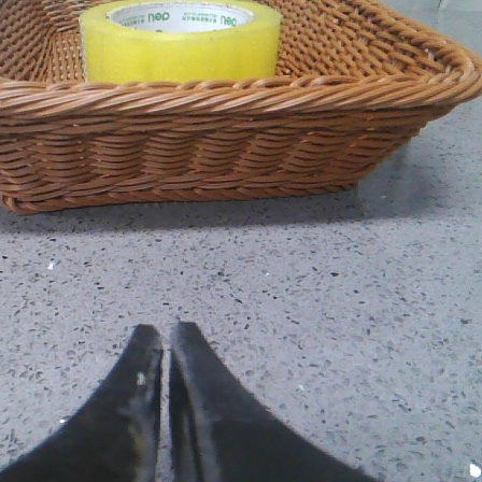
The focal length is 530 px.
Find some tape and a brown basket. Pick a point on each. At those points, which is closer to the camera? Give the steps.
Tape: pixel (136, 40), depth ≈ 25.3 cm
Brown basket: pixel (57, 153), depth ≈ 21.3 cm
Comparison: 21.3 < 25.3
Answer: brown basket
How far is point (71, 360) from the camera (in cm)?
17.4
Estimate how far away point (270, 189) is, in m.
0.250
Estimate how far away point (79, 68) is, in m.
0.388
